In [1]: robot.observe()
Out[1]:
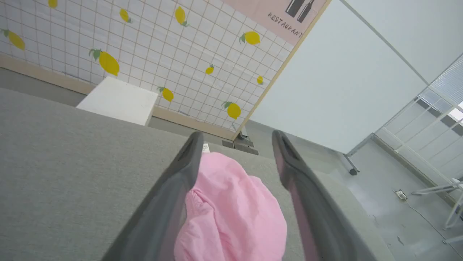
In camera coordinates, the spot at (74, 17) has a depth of 0.57 meters.
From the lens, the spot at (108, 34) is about 0.61 meters away.
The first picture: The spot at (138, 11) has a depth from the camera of 0.58 meters.
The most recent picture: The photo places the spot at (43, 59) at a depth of 0.64 meters.
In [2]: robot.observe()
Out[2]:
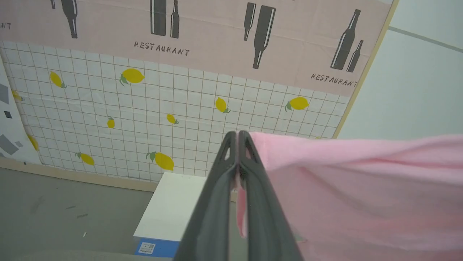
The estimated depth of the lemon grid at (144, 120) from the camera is 0.63 meters.
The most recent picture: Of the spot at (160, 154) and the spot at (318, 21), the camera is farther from the spot at (160, 154).
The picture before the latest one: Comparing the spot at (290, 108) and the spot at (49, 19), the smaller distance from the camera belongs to the spot at (49, 19).
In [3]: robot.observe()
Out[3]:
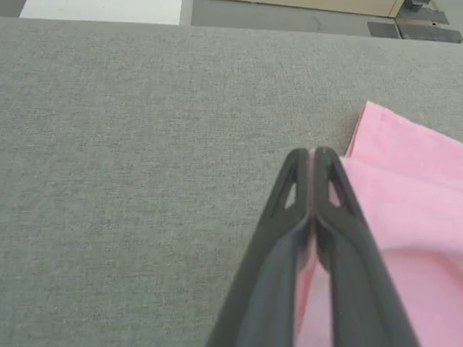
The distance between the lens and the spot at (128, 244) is 0.20 meters.
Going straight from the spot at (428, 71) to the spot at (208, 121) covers 0.18 meters.
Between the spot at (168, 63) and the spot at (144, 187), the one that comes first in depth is the spot at (144, 187).
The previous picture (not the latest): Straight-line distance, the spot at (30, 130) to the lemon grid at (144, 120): 0.46 meters.
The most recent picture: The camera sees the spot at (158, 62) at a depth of 0.26 meters.
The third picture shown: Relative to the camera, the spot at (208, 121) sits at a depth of 0.24 meters.
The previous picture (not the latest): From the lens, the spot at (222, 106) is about 0.61 meters away.
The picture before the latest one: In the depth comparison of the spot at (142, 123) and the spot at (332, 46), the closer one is the spot at (332, 46).
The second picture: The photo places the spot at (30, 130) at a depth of 0.64 meters.
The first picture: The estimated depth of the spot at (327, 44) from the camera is 0.88 meters.
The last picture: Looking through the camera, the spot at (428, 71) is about 0.27 meters away.
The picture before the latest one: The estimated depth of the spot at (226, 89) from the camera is 0.58 meters.
